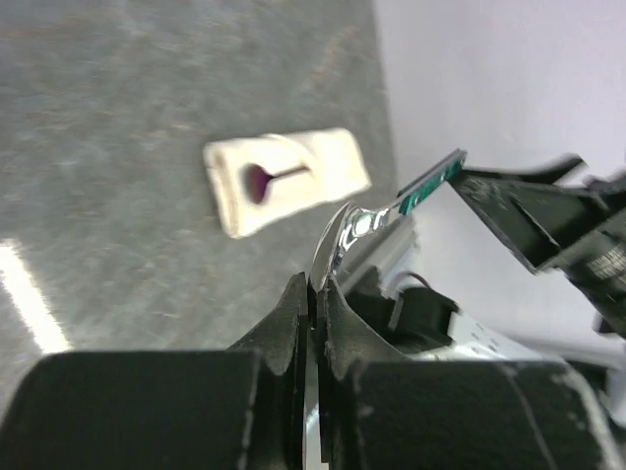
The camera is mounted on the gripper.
I'd like the distance from the camera to point (x=583, y=326).
A. 0.18 m B. 0.37 m C. 0.72 m
C
If I'm looking through this camera, how far away is point (x=509, y=44)?
A. 0.59 m B. 0.31 m
A
Along the viewing direction, how far away is point (x=222, y=322)?
A. 0.68 m B. 0.38 m
B
Is point (x=188, y=225) or point (x=249, y=56) the nearer one?
A. point (x=249, y=56) B. point (x=188, y=225)
B
Is point (x=110, y=200) more than 0.7 m from where the picture was taken?
A. Yes B. No
B
depth from camera for point (x=197, y=305)
A. 1.65 m B. 0.36 m C. 0.60 m D. 0.99 m
B
